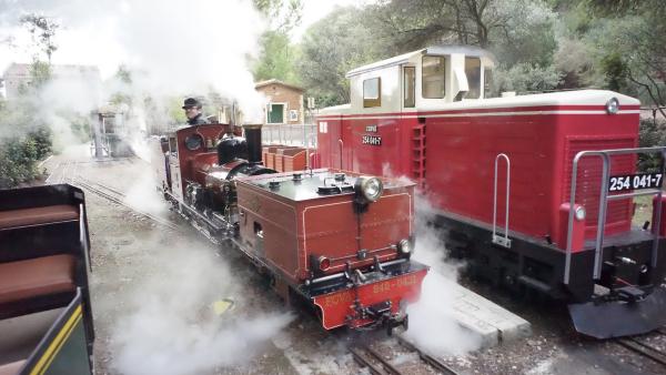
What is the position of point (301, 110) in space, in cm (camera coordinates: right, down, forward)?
(-196, -478, 2872)

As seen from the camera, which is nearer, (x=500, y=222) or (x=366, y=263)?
(x=366, y=263)

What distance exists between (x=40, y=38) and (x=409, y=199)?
7.63 meters

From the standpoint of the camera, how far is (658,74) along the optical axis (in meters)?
14.6

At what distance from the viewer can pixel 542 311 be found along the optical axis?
19.2ft

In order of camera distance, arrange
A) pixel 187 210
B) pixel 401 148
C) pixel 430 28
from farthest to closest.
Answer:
pixel 430 28
pixel 187 210
pixel 401 148

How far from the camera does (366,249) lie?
5.03 metres

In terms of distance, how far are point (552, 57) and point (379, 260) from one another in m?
17.3

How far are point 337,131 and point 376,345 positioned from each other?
488 centimetres

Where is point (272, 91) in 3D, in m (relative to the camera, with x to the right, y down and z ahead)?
(-3.50, -5.56, 26.83)

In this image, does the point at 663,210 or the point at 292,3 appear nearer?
the point at 663,210

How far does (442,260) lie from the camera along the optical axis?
6.97 m

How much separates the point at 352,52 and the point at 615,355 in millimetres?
29023

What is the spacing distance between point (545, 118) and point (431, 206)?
240 centimetres

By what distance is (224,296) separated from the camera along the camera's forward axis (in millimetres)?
6344

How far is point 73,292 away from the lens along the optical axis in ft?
12.3

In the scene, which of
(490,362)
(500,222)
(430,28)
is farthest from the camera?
(430,28)

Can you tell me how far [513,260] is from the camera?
5.68 meters

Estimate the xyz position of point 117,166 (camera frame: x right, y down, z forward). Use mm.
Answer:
(-9273, -882, 19891)

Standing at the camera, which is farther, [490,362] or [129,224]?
[129,224]

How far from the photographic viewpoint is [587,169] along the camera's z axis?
515cm

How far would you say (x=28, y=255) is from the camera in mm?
4227

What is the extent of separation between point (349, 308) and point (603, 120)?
3.55m
